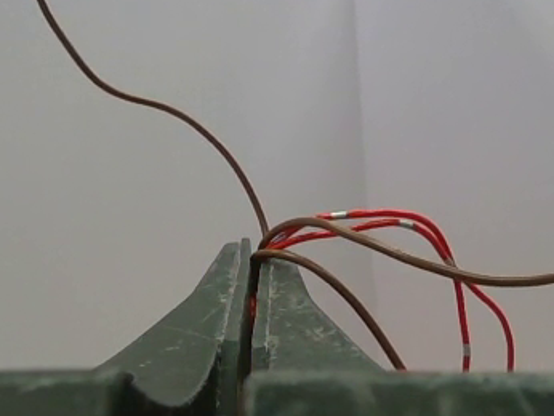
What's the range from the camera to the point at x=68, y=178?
about 22.3 inches
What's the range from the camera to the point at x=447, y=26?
about 32.9 inches
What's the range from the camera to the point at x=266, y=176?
about 30.5 inches
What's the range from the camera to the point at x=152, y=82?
about 24.8 inches
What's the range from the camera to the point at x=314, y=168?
about 33.4 inches
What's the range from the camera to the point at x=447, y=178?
about 34.4 inches
